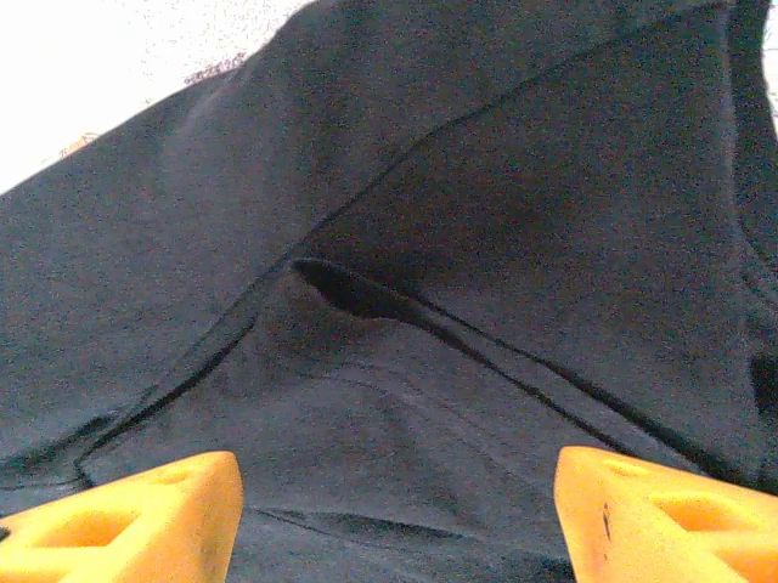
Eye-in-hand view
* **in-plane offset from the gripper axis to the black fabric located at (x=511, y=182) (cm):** right 3.8, up 3.8
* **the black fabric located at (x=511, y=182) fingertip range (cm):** 10.1
